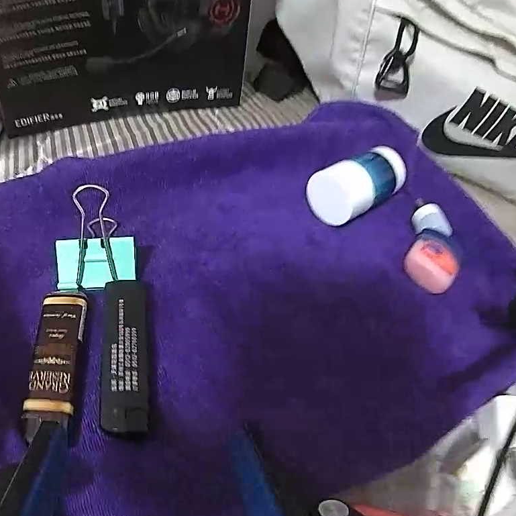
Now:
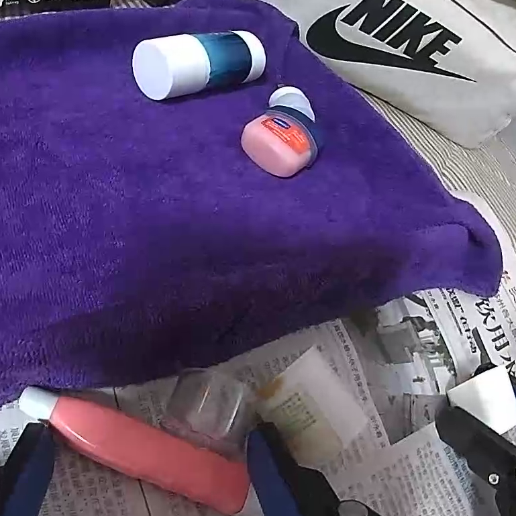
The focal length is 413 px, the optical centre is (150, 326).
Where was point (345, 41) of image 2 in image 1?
[452, 141]
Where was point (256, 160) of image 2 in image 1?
[417, 281]
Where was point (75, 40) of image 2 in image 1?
[250, 160]
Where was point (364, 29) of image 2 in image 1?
[467, 128]
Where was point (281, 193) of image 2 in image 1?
[442, 309]
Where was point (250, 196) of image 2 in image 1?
[421, 316]
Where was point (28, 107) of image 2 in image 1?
[229, 234]
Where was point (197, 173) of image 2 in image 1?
[383, 300]
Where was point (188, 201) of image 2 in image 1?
[384, 328]
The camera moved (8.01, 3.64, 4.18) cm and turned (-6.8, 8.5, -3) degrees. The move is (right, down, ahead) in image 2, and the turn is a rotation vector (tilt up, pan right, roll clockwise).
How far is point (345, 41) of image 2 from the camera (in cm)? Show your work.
Same point in image 1: (452, 141)
Lens distortion: too large to triangulate
Depth ≈ 22.7 cm
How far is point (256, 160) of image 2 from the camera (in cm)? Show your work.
Same point in image 1: (417, 281)
Lens distortion: too large to triangulate
Depth ≈ 18.7 cm
